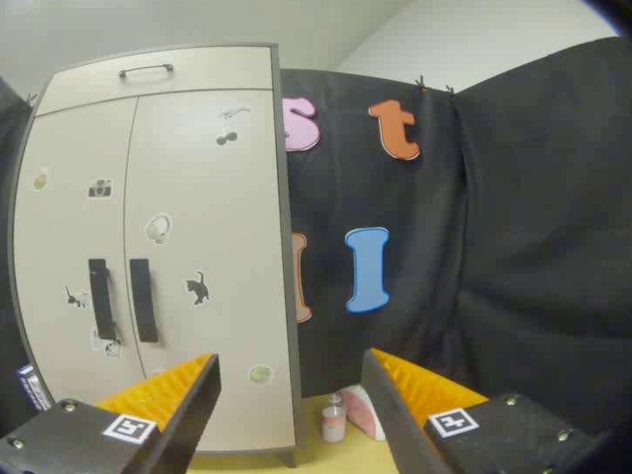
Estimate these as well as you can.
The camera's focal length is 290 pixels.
The distance between the lens and the small bottle located at (331,422) is 60.4 cm.
The camera's distance to the point at (458,261) comes out to 100.7 cm.
From the lens, the point at (334,54) is about 230.3 cm away.
Straight-line distance, the point at (458,261) to the point at (334,54): 259.3 cm.
In this image, the depth of the point at (481,204) is roughly 94.3 cm.
Going straight from the small bottle located at (331,422) to the point at (460,307) covers 68.9 cm.
In camera coordinates, the point at (380,89) has a depth of 99.0 cm.
